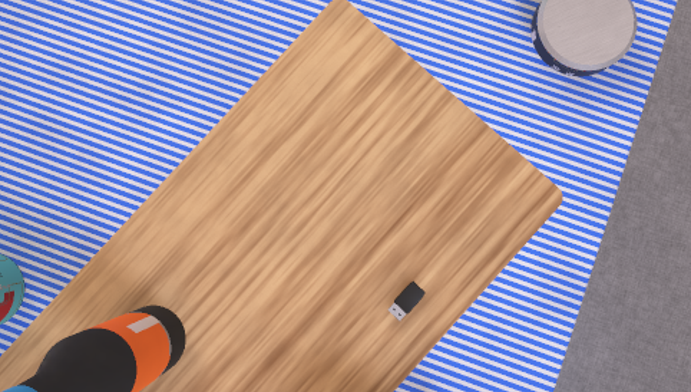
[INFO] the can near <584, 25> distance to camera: 22.1 in
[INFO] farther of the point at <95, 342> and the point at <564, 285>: the point at <564, 285>
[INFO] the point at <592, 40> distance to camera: 22.0 in
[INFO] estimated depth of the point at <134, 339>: 20.2 in
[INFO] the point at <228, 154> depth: 24.2 in
